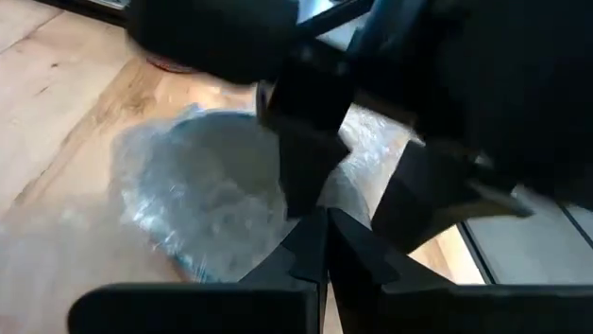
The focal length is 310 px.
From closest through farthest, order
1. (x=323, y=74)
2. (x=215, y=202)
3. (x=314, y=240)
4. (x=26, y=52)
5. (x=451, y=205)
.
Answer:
(x=314, y=240)
(x=323, y=74)
(x=451, y=205)
(x=215, y=202)
(x=26, y=52)

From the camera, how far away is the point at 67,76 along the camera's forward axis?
0.788 feet

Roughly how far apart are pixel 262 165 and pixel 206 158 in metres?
0.034

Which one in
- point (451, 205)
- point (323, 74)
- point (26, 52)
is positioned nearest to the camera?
point (323, 74)

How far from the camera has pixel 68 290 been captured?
5.70 inches

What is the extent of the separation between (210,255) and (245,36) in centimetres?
11.9

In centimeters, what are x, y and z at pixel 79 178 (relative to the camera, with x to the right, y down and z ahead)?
(-13.3, 0.7, 18.7)

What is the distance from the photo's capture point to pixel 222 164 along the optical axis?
0.603 ft

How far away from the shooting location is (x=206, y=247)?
166mm

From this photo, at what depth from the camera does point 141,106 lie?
0.246m

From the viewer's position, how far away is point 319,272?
0.063 m

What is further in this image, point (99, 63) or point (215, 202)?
point (99, 63)

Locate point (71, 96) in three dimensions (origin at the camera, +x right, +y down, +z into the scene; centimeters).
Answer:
(-16.8, -5.3, 22.9)

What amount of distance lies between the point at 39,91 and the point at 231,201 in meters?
0.171

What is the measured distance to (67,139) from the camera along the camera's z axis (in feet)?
0.664

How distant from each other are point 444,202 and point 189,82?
0.799ft

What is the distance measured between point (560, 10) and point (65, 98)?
0.278m

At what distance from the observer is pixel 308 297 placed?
3.4 centimetres

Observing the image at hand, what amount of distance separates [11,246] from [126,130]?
0.100 m

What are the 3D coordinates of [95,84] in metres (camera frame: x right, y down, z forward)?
(-0.160, -0.066, 0.244)

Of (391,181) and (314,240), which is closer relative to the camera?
(314,240)

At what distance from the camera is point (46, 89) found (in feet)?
0.737

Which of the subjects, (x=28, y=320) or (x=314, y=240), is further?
(x=28, y=320)
